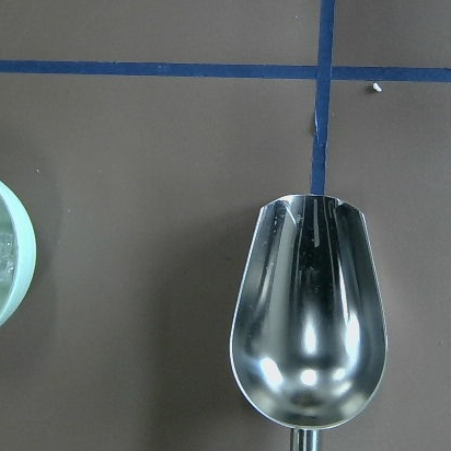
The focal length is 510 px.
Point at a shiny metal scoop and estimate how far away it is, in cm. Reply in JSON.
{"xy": [309, 332], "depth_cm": 33.0}
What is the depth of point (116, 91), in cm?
38.4
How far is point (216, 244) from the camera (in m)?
0.367
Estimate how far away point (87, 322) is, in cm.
37.3
